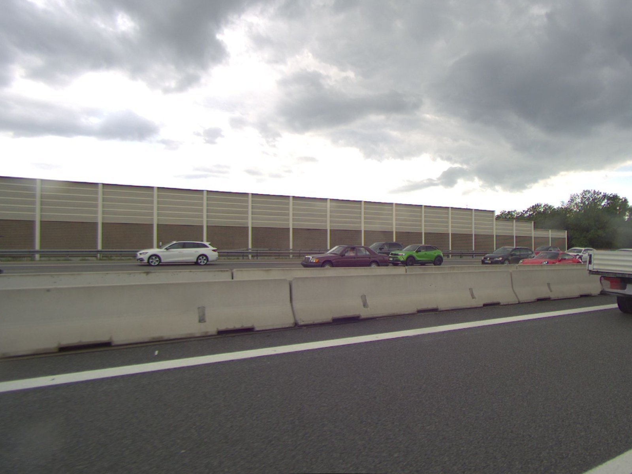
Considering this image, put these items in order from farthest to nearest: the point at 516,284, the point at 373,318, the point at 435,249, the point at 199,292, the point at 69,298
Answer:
the point at 435,249 > the point at 516,284 > the point at 373,318 > the point at 199,292 > the point at 69,298

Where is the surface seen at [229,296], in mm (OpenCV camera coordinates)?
(-1384, 930, 6351)

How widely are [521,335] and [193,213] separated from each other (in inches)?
1267

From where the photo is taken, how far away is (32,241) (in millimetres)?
30398

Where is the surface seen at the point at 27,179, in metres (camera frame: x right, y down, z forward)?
(-21.54, -4.14, 30.45)

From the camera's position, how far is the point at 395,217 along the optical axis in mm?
43171

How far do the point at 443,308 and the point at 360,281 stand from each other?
6.74 feet

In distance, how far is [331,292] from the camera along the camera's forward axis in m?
7.21

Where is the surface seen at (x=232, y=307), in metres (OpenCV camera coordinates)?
(-1.33, 1.08, 6.31)

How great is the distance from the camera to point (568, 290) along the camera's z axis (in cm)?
677

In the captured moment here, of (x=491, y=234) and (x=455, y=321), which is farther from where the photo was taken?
(x=491, y=234)

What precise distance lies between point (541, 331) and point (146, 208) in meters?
32.8

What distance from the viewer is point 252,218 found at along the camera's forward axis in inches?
1455

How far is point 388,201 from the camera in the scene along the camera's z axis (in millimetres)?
42834

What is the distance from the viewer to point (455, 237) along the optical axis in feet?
152

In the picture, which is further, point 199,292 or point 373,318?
point 373,318

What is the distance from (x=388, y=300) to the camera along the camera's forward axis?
7.70 meters

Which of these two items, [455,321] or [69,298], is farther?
[455,321]

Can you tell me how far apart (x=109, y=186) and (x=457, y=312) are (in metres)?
32.0

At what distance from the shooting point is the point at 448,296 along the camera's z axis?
8435mm

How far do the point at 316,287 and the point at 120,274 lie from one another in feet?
17.1

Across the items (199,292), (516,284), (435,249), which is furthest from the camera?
(435,249)

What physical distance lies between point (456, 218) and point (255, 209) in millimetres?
24763
